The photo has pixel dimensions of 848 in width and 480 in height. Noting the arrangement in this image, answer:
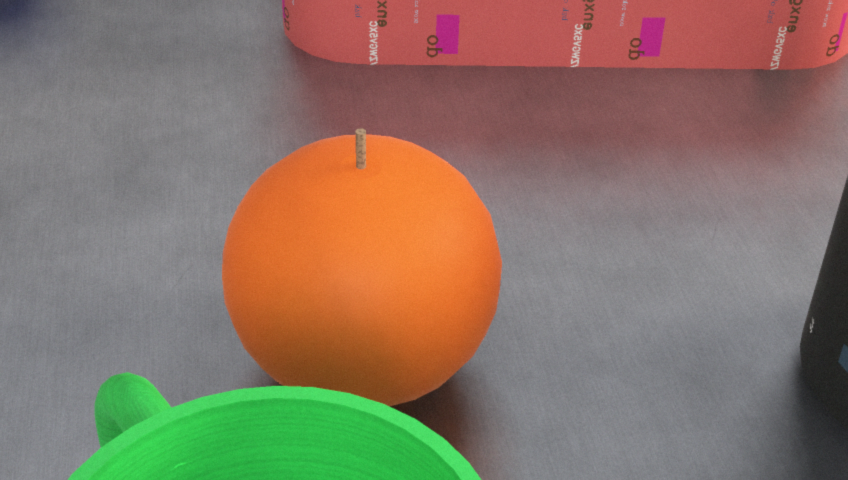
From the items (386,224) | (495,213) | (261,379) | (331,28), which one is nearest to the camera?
(386,224)

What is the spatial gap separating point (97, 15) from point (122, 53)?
32 millimetres

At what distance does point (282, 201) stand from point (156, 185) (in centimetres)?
11.9

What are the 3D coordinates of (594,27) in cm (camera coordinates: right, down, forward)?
(6.3, -7.8, 45.7)

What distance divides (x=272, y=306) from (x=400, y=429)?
0.277ft

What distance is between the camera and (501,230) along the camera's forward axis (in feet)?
1.279

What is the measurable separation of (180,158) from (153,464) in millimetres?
211

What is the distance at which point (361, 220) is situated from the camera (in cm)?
29.0

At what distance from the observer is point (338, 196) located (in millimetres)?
294

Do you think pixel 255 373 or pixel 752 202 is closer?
pixel 255 373

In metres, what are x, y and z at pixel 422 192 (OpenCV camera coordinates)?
(0.000, -0.011, 0.298)

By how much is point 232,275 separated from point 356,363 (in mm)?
39

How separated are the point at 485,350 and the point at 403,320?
0.206ft

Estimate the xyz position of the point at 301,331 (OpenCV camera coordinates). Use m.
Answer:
(-0.029, 0.021, 0.292)

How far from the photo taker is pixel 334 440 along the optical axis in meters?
0.227

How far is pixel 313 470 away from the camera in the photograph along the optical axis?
23.3cm

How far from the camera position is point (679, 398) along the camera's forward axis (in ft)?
1.098

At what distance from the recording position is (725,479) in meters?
0.313

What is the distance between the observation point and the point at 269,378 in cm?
33.7

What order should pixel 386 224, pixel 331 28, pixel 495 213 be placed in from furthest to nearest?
pixel 331 28, pixel 495 213, pixel 386 224

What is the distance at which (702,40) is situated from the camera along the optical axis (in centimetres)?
46.1

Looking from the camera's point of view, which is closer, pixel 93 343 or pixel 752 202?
pixel 93 343

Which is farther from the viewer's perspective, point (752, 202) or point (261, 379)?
point (752, 202)
